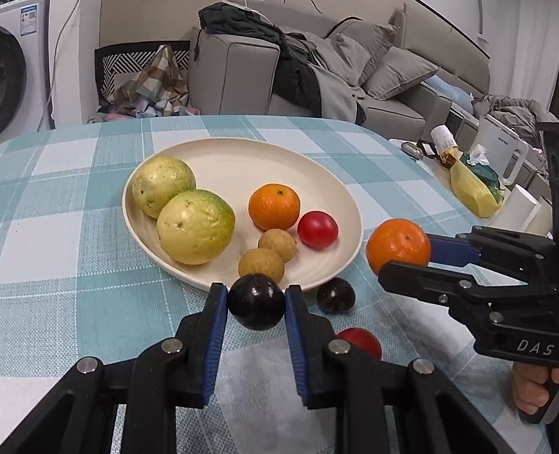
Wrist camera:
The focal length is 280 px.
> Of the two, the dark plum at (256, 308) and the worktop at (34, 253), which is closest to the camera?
the dark plum
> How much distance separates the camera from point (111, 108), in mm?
~1166 mm
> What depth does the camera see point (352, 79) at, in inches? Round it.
~44 in
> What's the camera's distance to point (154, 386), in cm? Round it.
~6 cm
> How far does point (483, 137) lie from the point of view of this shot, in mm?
~660 mm
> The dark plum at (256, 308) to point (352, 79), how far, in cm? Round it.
~128 cm
